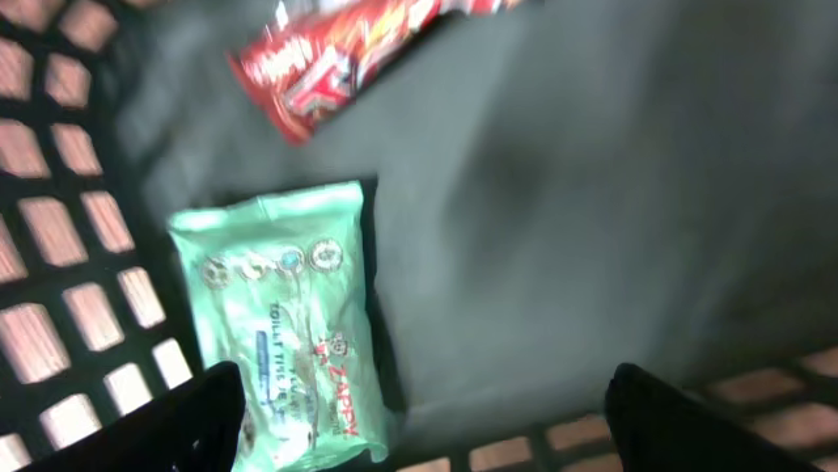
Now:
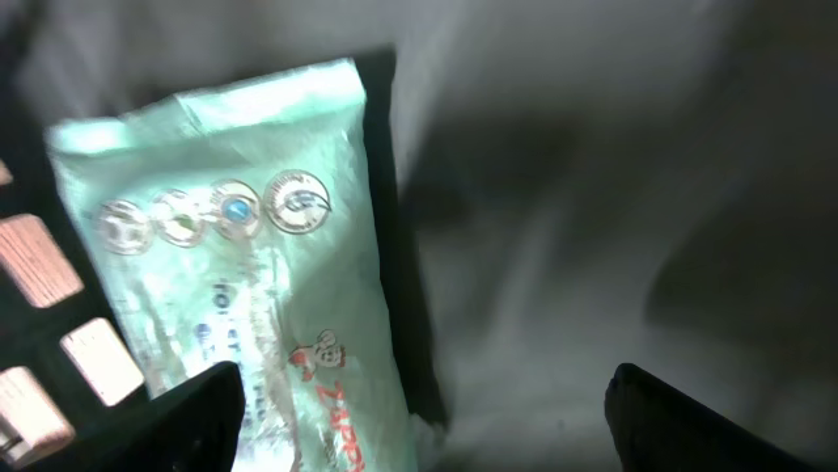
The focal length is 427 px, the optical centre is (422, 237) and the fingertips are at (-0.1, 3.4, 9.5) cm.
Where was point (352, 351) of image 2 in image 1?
[351, 345]
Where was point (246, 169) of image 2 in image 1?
[296, 238]
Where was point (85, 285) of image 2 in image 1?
[167, 315]
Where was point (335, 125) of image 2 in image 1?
[347, 214]
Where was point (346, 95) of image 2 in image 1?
[353, 199]
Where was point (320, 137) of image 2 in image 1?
[338, 220]
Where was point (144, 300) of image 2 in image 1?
[223, 317]
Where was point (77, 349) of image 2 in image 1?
[160, 356]
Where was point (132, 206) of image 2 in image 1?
[225, 259]
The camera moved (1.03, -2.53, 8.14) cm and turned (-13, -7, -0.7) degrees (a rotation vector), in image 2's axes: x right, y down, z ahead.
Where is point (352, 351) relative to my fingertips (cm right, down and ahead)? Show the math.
In image 1: (351, 345)
Lens distortion: small
Corrected for the turn = (351, 345) rotated by (13, 7, 0.7) degrees = (405, 245)
Parallax in y = 245 - 351 = -106 px
Pixels from centre = 245 - 237 = 8 px
Depth = (focal length × move down - pixels from centre × move ahead) / parallax = (427 × (-2.53) - 8 × 8.14) / (-106) = (-1080.31 - 65.12) / (-106) = -1145.43 / (-106) = 10.8 cm
Right of the camera = (x - centre x) × depth / focal length = (352 - 422) × 10.8 / 427 = -1.8 cm
Down from the camera = (y - centre y) × depth / focal length = (351 - 237) × 10.8 / 427 = 2.9 cm
From the fingertips = (right, down, depth) - fingertips = (-1.8, 2.9, 10.8) - (-0.1, 3.4, 9.5) = (-1.7, -0.5, 1.3) cm
Between the fingers? maybe
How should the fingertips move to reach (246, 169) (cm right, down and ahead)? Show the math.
In image 1: (296, 238)
Lens distortion: small
Corrected for the turn = (296, 238) rotated by (13, 7, 0.7) degrees = (349, 139)
Parallax in x = 349 - 246 = 103 px
Pixels from centre = 349 - 422 = -73 px
Depth = (focal length × move right - pixels from centre × move ahead) / parallax = (427 × 1.03 - (-73) × 8.14) / 103 = (439.81 - (-594.22)) / 103 = 1034.03 / 103 = 10.0 cm
Right of the camera = (x - centre x) × depth / focal length = (246 - 422) × 10.0 / 427 = -4.1 cm
Down from the camera = (y - centre y) × depth / focal length = (169 - 237) × 10.0 / 427 = -1.6 cm
From the fingertips = (right, down, depth) - fingertips = (-4.1, -1.6, 10.0) - (-0.1, 3.4, 9.5) = (-4.0, -5.0, 0.5) cm
Between the fingers? no
